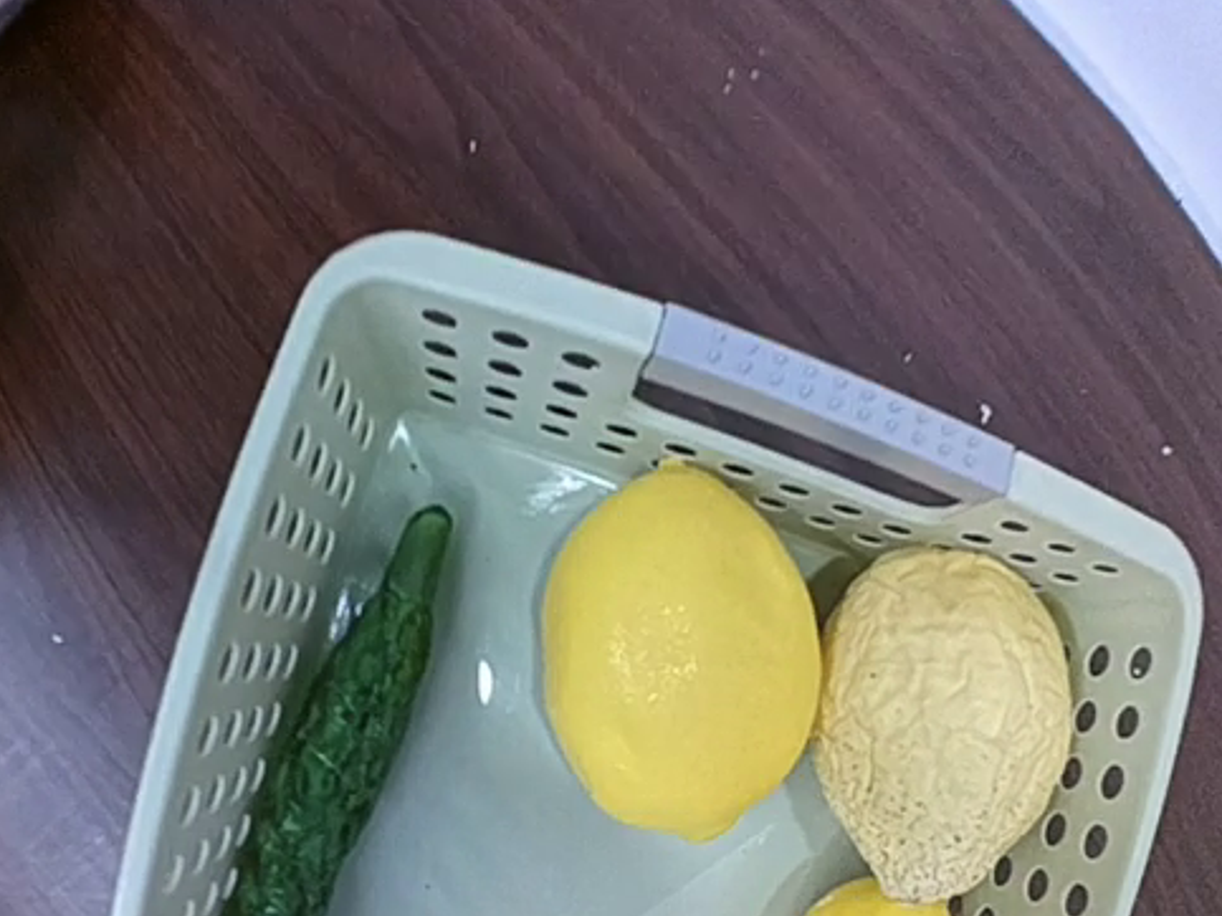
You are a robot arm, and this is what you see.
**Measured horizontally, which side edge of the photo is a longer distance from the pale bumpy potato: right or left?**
Left.

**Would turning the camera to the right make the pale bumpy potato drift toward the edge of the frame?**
No.

